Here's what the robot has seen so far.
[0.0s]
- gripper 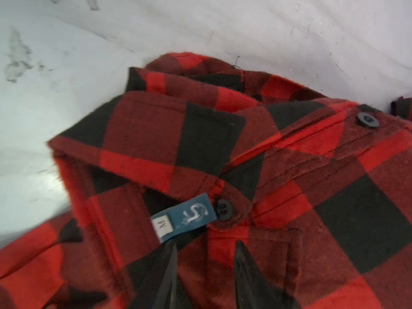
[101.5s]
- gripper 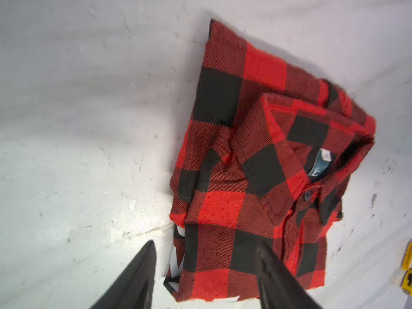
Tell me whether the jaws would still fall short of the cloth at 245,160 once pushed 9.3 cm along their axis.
No.
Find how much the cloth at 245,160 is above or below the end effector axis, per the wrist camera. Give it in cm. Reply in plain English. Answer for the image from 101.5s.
In the gripper's frame, the cloth at 245,160 sits relative to its pointing line, up or down, at 1.9 cm up.
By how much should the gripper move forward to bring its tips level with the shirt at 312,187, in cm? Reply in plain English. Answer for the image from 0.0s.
The forward offset of the shirt at 312,187 from the gripper's fingertips along the gripper's pointing direction is 2.4 cm.
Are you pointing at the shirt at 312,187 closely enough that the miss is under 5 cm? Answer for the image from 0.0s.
No.
